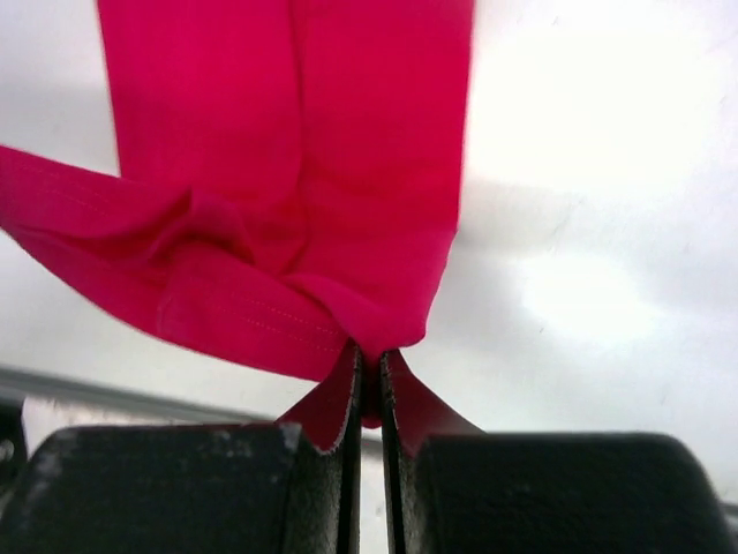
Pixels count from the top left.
(1) In terms of distance to the camera, which is greater: the red t-shirt seen at [288, 173] or the spot at [343, 304]?
Solution: the red t-shirt seen at [288, 173]
(2) Tell me how far into the scene the spot at [540, 277] sits, measured from the camera. Round it.
Solution: about 28cm
(3) From where the camera stands, is the spot at [347, 384] or the spot at [517, 19] closer?
Solution: the spot at [347, 384]
